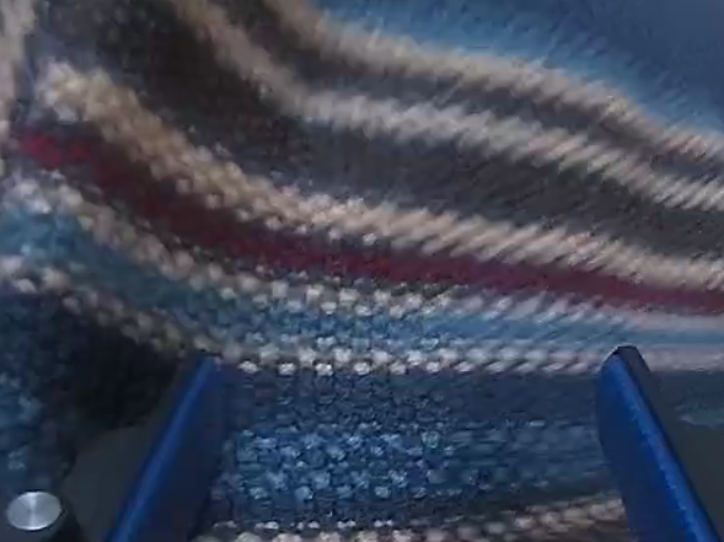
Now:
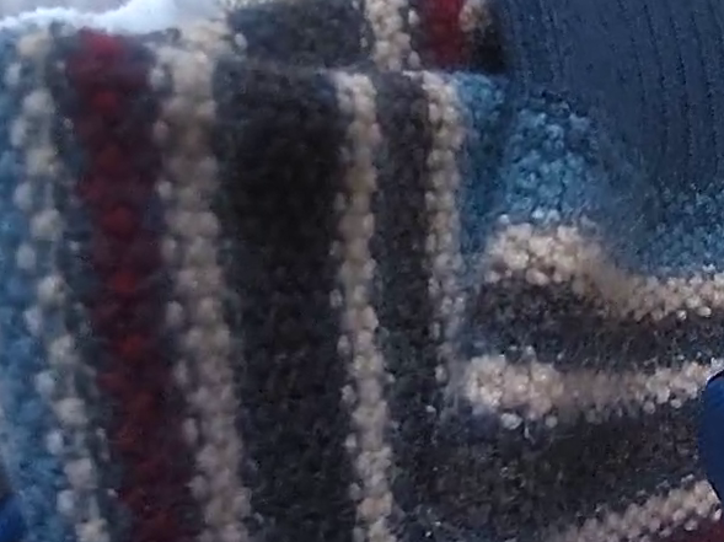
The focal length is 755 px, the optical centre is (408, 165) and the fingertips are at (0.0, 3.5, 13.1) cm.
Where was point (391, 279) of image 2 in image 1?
out of view
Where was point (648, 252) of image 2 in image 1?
out of view
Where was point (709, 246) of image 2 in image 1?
[390, 14]
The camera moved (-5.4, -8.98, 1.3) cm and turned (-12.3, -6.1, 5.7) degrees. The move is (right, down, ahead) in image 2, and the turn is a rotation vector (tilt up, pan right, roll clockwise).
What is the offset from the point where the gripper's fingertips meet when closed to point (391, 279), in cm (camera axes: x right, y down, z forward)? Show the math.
In image 1: out of view, so can't triangulate
Depth ≈ 10.5 cm
Right of the camera = (x - centre x) · depth / focal length = (391 - 408) · 10.5 / 755 = -0.2 cm
Down from the camera = (y - centre y) · depth / focal length = (279 - 165) · 10.5 / 755 = 1.6 cm
From the fingertips = (right, down, depth) - fingertips = (-0.2, 1.6, 10.5) - (0.0, 3.5, 13.1) = (-0.2, -1.9, -2.6) cm
Would the fingertips close on that exact spot? no
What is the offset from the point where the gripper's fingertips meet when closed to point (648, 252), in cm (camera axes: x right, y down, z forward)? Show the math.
In image 1: out of view, so can't triangulate
Depth ≈ 13.9 cm
Right of the camera ≈ 4.6 cm
Down from the camera ≈ 1.7 cm
From the fingertips = (right, down, depth) - fingertips = (4.6, 1.7, 13.9) - (0.0, 3.5, 13.1) = (4.6, -1.8, 0.8) cm
Would the fingertips close on that exact spot? maybe
